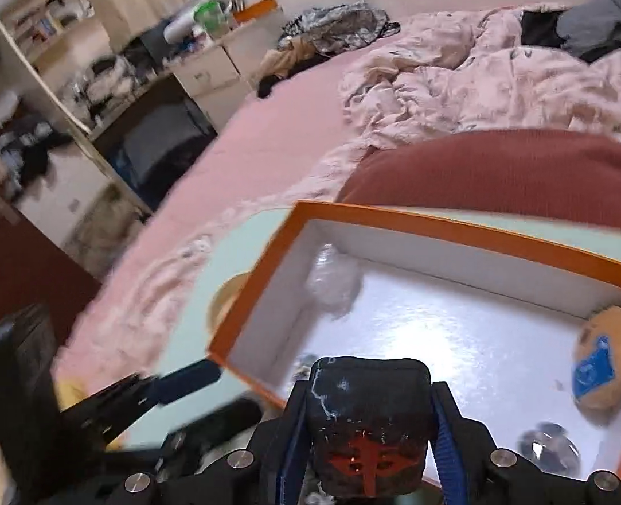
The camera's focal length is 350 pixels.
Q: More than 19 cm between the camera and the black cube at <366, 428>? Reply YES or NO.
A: NO
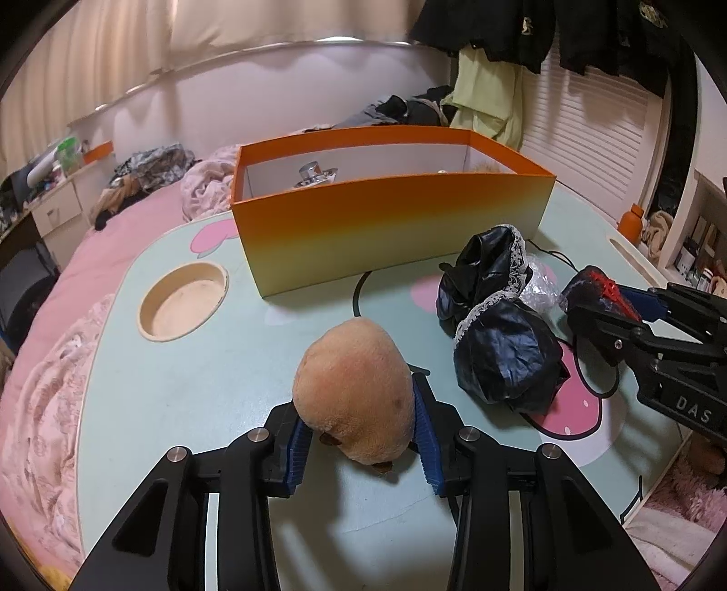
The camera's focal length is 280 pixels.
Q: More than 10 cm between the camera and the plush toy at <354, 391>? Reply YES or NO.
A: NO
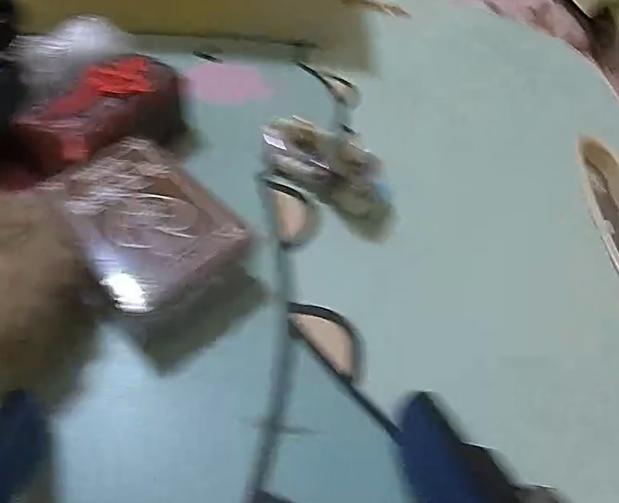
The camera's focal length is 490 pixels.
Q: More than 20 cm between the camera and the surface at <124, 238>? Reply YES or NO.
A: NO
